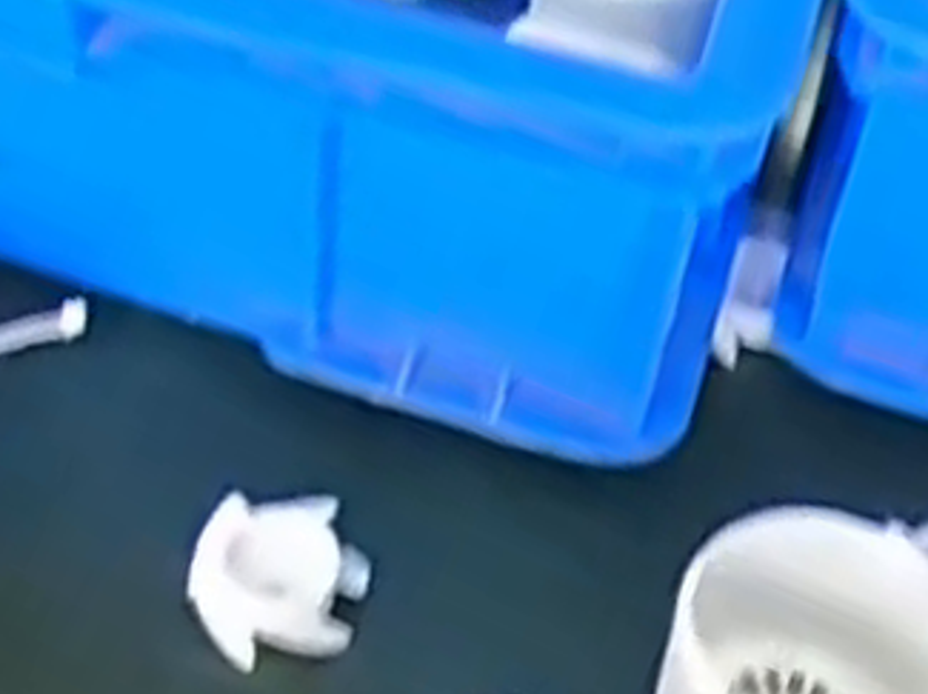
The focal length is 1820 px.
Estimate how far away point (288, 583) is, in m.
0.425
